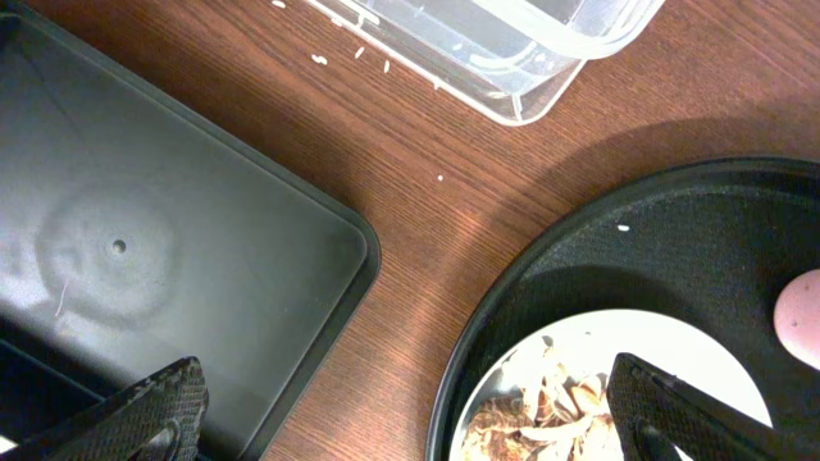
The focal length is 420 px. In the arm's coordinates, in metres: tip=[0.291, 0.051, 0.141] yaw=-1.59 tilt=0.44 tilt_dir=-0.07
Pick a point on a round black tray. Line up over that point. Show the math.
Round black tray: at (719, 242)
Spot straight below the gripper: (403, 283)
Gap right in the picture ≈ 0.190 m
Gap up in the picture ≈ 0.026 m
Picture right, in the arm's axes = (cos(yaw), sin(yaw)) = (cos(-1.59), sin(-1.59)) = (-0.019, -1.000)
Picture up, in the arm's axes = (-sin(yaw), cos(yaw)) = (1.000, -0.019)
Move = gap right × picture right + gap up × picture up = 0.190 × (-0.019, -1.000) + 0.026 × (1.000, -0.019) = (0.022, -0.190) m
Target = tip + move = (0.291, 0.051) + (0.022, -0.190) = (0.313, -0.139) m
Distance to move = √(0.022² + (-0.190)²) = 0.191 m
Lined up before moving (within 0.02 m)? 0.191 ≥ 0.02, so no
